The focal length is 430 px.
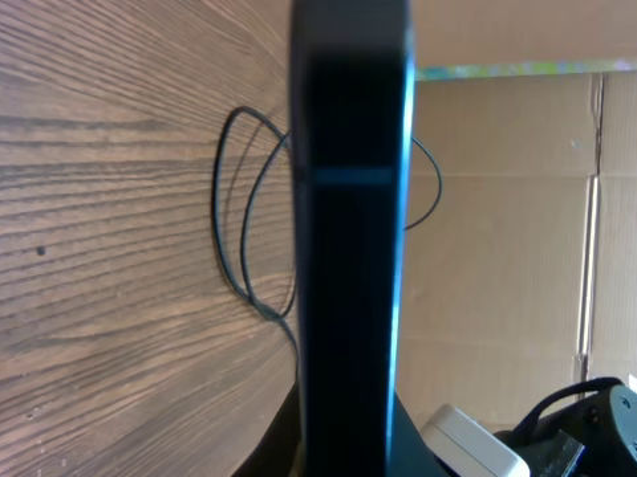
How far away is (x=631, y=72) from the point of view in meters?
0.842

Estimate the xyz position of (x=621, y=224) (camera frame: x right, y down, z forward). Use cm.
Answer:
(64.7, -3.0, 86.8)

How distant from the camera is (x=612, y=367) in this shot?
0.889m

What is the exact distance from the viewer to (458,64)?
91.5cm

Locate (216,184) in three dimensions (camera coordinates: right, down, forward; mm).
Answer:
(-78, -42, 344)

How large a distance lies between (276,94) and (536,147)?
0.707m

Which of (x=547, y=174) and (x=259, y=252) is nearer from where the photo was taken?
(x=259, y=252)

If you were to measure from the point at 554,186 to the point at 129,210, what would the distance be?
907mm

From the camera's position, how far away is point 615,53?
0.797m

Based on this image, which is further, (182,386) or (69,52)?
(182,386)

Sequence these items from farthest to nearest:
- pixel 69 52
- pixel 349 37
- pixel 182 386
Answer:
pixel 182 386 → pixel 69 52 → pixel 349 37

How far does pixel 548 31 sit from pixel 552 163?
0.295 meters

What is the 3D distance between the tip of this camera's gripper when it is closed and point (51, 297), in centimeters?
18.2

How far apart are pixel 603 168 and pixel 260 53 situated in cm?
80.9

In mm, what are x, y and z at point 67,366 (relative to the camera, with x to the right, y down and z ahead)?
(-127, 65, 227)

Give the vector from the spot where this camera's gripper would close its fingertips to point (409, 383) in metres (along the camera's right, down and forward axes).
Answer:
(0.216, 0.319, 0.938)

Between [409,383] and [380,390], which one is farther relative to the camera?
[409,383]

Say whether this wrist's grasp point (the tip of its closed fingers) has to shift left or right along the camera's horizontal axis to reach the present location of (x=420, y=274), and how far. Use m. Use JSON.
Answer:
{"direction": "right", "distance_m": 0.236}

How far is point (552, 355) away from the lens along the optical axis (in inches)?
36.52

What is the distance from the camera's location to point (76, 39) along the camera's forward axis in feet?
0.741

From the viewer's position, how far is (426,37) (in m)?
0.782

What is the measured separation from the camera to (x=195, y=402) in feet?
1.089

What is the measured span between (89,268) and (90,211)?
0.030 metres

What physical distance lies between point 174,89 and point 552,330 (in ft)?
3.067

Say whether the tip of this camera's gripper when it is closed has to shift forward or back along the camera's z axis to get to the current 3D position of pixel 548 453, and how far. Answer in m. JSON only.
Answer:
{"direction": "forward", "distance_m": 0.080}

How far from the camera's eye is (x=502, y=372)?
0.964 meters

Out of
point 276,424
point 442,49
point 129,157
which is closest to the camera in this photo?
point 276,424
